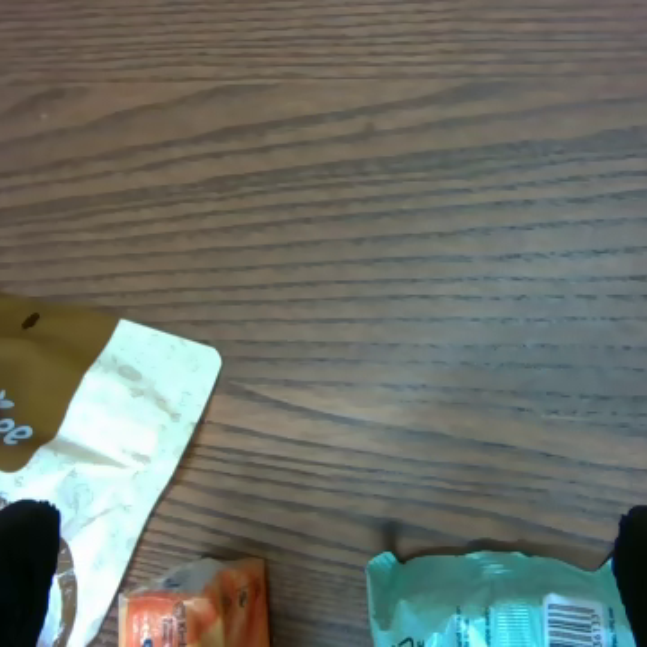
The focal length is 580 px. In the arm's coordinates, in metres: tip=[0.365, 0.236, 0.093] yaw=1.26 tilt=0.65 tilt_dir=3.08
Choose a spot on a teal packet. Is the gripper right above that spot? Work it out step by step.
Teal packet: pixel (478, 599)
Where the gripper would land: (396, 486)
Error right in the picture ≈ 0.025 m
Error up in the picture ≈ -0.029 m
Picture right, in the arm's axes = (cos(yaw), sin(yaw)) = (cos(1.26), sin(1.26)) = (0.306, 0.952)
Picture up, in the arm's axes = (-sin(yaw), cos(yaw)) = (-0.952, 0.306)
Move = error right · picture right + error up · picture up = 0.025 · (0.306, 0.952) + (-0.029) · (-0.952, 0.306) = (0.035, 0.015) m
Goal = tip + move = (0.365, 0.236) + (0.035, 0.015) = (0.400, 0.251) m
Length of the move = √(0.035² + 0.015²) = 0.038 m
Lined up (within 0.02 m)? 0.038 ≥ 0.02, so no
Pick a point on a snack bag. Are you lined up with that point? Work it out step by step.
Snack bag: pixel (203, 608)
Where the gripper would land: (396, 486)
Error right in the picture ≈ -0.046 m
Error up in the picture ≈ -0.027 m
Picture right, in the arm's axes = (cos(yaw), sin(yaw)) = (cos(1.26), sin(1.26)) = (0.306, 0.952)
Picture up, in the arm's axes = (-sin(yaw), cos(yaw)) = (-0.952, 0.306)
Move = error right · picture right + error up · picture up = -0.046 · (0.306, 0.952) + (-0.027) · (-0.952, 0.306) = (0.012, -0.052) m
Goal = tip + move = (0.365, 0.236) + (0.012, -0.052) = (0.377, 0.184) m
Length of the move = √(0.012² + (-0.052)²) = 0.053 m
Lined up (within 0.02 m)? 0.053 ≥ 0.02, so no
